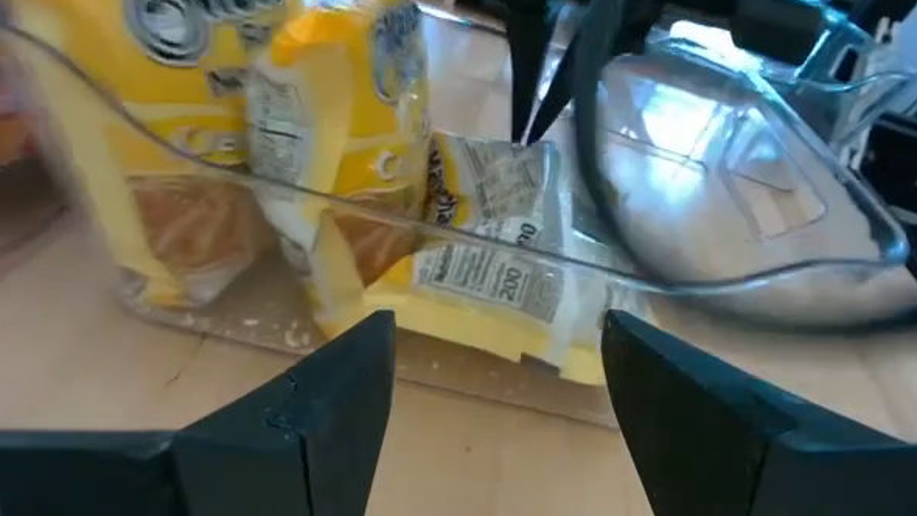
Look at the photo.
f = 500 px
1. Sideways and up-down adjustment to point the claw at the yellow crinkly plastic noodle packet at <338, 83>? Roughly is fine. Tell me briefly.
Correction is 4 cm left and 5 cm up.
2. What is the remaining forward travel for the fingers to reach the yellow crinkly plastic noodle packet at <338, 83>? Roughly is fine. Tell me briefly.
5 cm ahead.
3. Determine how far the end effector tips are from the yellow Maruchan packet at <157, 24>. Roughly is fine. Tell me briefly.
13 cm from the fingertips.
